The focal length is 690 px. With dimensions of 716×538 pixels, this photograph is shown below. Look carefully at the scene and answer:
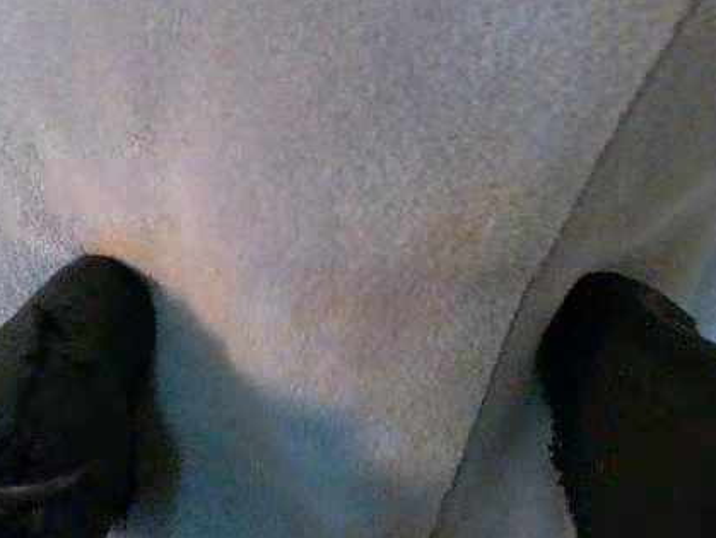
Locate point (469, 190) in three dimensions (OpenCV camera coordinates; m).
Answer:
(0.010, -0.007, 0.067)

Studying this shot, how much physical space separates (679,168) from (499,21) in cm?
2.7

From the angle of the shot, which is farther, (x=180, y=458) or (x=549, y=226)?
(x=180, y=458)

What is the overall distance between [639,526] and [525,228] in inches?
1.34

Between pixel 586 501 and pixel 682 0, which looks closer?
pixel 682 0

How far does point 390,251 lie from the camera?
0.228 ft

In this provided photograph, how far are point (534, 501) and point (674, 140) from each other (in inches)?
1.97

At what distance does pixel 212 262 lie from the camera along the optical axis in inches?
3.09

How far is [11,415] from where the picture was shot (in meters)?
0.06

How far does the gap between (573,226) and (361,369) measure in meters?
0.03

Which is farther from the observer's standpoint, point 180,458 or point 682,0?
point 180,458

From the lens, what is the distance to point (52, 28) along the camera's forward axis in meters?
0.08

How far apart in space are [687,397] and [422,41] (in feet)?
0.15

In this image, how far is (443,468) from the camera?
0.08m

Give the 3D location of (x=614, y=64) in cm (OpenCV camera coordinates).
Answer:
(2.2, -1.8, 6.3)

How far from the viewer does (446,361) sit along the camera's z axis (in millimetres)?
76

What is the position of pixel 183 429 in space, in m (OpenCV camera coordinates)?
(-0.023, 0.021, 0.090)

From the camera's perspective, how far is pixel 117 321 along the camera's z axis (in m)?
0.08

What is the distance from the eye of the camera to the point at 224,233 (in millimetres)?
76

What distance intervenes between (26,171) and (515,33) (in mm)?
61

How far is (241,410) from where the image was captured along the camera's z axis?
8.5 centimetres
